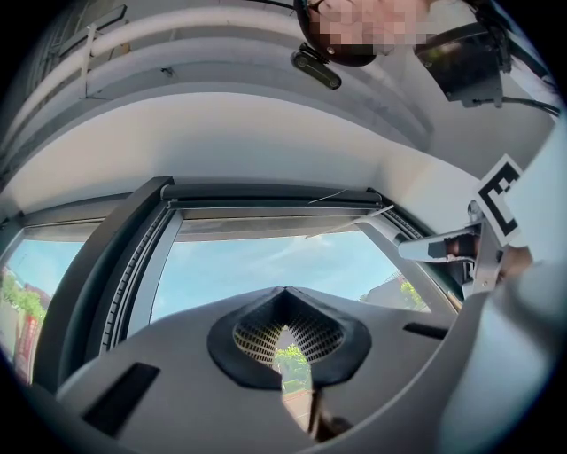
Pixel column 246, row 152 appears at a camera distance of 38cm.
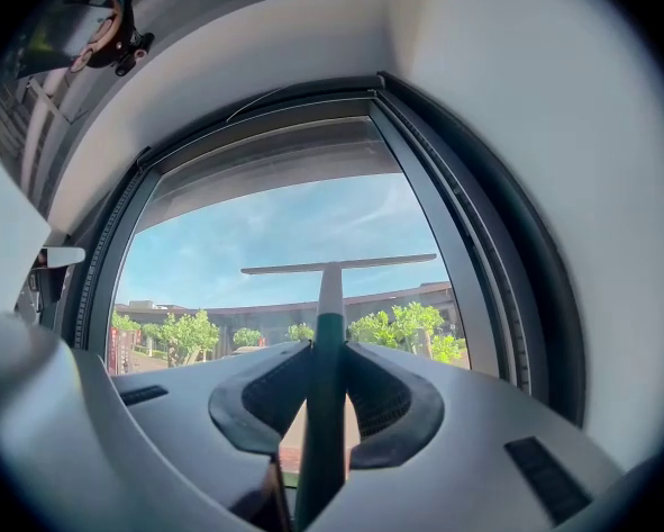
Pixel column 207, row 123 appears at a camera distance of 31cm.
